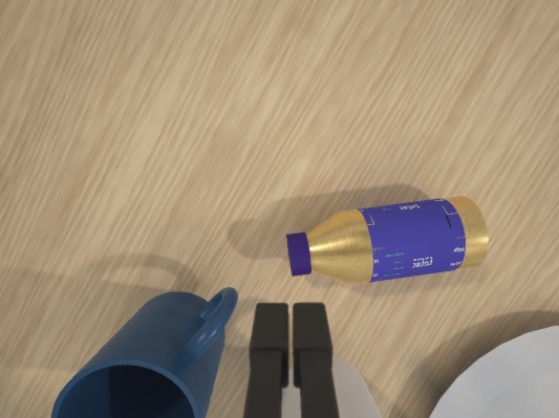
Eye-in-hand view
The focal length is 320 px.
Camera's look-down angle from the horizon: 84 deg
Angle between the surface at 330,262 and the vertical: 60 deg
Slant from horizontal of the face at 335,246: 33 deg
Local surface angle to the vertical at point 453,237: 82 deg
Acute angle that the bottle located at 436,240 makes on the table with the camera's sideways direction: 7 deg
